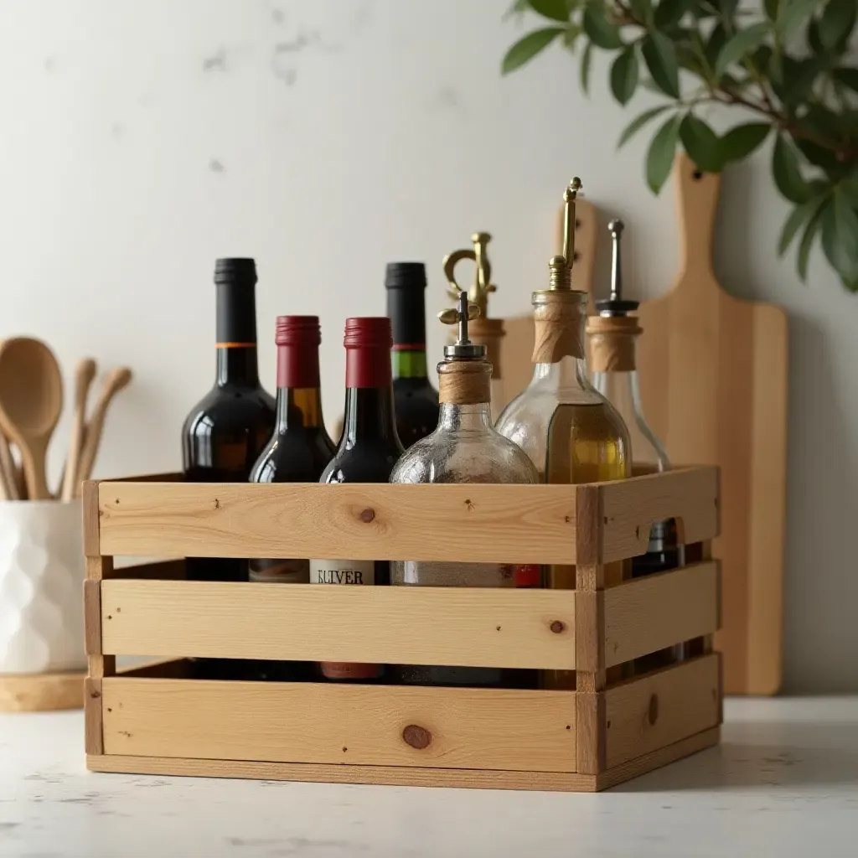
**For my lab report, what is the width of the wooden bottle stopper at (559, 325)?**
0.03 meters or so.

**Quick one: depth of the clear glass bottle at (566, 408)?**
Approximately 1.49 meters.

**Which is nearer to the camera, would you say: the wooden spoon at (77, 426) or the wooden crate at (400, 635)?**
The wooden crate is in front.

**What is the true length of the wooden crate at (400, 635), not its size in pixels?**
About 0.40 meters.

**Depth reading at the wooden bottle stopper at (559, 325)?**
It's 1.49 meters away.

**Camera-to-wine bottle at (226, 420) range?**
I'd estimate 1.60 meters.

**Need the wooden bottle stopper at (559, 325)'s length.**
It measures roughly 0.05 meters.

